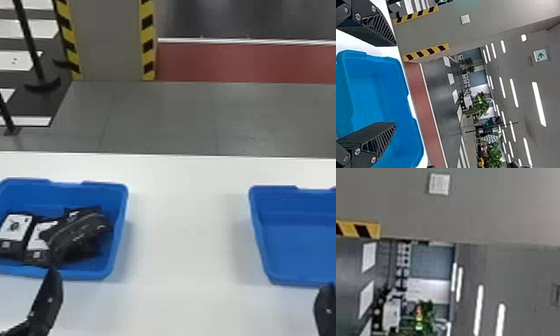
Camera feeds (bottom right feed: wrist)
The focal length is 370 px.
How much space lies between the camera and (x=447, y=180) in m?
2.435

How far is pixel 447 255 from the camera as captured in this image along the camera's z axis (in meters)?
13.061

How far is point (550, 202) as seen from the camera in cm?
248.0

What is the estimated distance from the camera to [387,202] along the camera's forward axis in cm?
241.1

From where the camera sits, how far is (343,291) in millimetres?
5302

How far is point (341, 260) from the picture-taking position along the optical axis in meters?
5.010

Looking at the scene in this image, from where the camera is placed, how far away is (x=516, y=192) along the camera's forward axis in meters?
2.465

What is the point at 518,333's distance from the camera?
5.922 meters

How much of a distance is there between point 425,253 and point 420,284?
1092 mm

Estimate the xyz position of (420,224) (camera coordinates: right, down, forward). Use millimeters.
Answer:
(-192, -175, 2427)

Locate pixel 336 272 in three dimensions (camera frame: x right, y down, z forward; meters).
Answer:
(-1.504, 0.270, 4.800)

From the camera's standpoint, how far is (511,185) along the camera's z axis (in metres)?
2.462

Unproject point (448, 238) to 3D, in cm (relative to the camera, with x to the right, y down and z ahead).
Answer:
(-0.6, -8.5, 244.3)

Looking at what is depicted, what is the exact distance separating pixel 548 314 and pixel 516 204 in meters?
2.614
